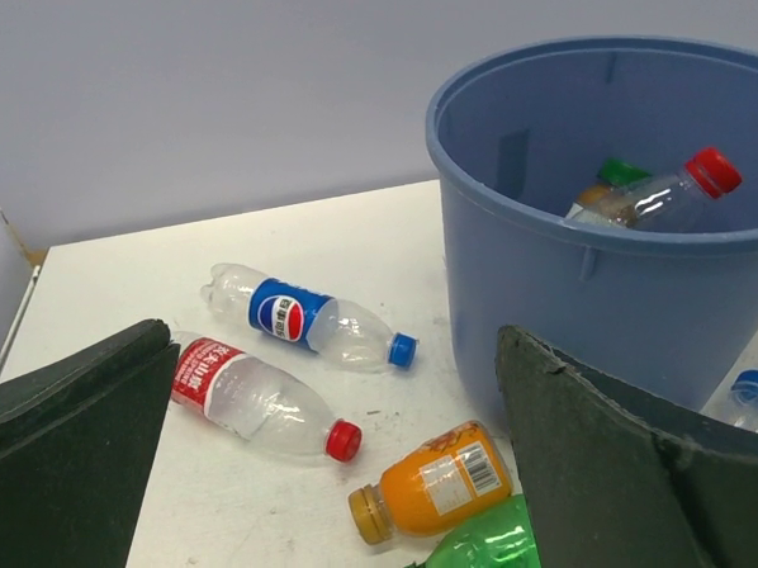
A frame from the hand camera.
Question: How far forward must the end effector still travel before its fingertips draw level with the green bottle seen at (489, 543), in inches? Format: JSON
Answer: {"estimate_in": 0.4}

Question: Can you tell me the distance from the gripper's fingers to the orange juice bottle seen at (449, 479), in inches? Format: JSON
Answer: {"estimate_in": 11.4}

Question: How far left or right of the fingertips is the green bottle seen at (489, 543), in inches? Format: JSON Count right as positive.
Answer: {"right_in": 3.9}

Question: Distance the end effector must still advance to draw level with the bin seen at (650, 302), in inches? Format: JSON
Answer: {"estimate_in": 3.3}

Question: What left-right shift would put the TCP in line with the bin seen at (650, 302), in inches? Format: JSON Count right as positive.
Answer: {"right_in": 6.2}

